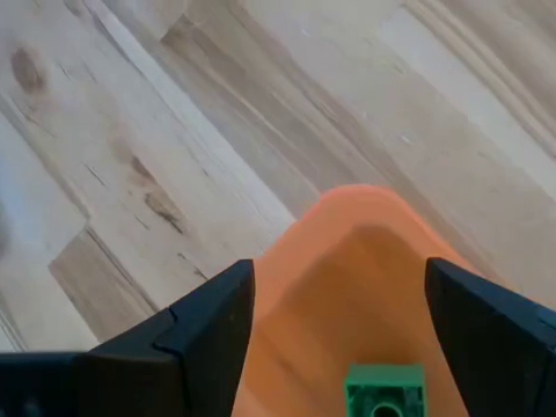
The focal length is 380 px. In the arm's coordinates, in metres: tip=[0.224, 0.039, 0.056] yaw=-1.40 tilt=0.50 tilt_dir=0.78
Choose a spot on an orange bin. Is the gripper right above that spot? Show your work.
Orange bin: pixel (341, 302)
Going straight down, the gripper lands at: (374, 256)
Gap right in the picture ≈ -0.016 m
Gap up in the picture ≈ -0.023 m
Picture right, in the arm's axes = (cos(yaw), sin(yaw)) = (cos(-1.40), sin(-1.40)) = (0.170, -0.985)
Picture up, in the arm's axes = (-sin(yaw), cos(yaw)) = (0.985, 0.170)
Move = gap right · picture right + gap up · picture up = -0.016 · (0.170, -0.985) + (-0.023) · (0.985, 0.170) = (-0.025, 0.012) m
Goal = tip + move = (0.224, 0.039) + (-0.025, 0.012) = (0.199, 0.051) m
Length of the move = √((-0.025)² + 0.012²) = 0.028 m
Lined up (within 0.02 m)? 0.028 ≥ 0.02, so no
